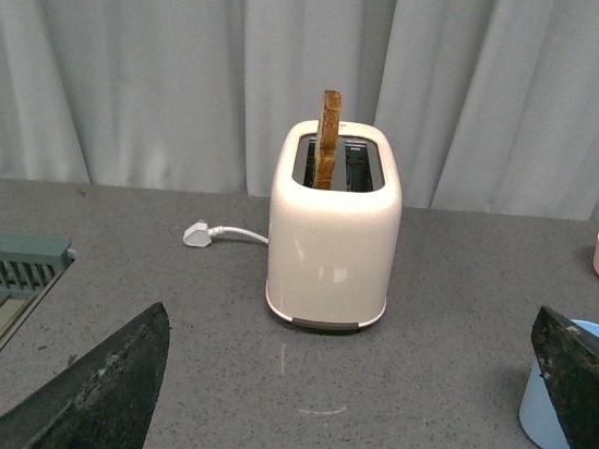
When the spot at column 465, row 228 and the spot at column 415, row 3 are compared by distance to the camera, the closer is the spot at column 415, row 3.
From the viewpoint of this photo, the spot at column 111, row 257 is 23.0 inches away.
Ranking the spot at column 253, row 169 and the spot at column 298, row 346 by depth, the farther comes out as the spot at column 253, row 169.
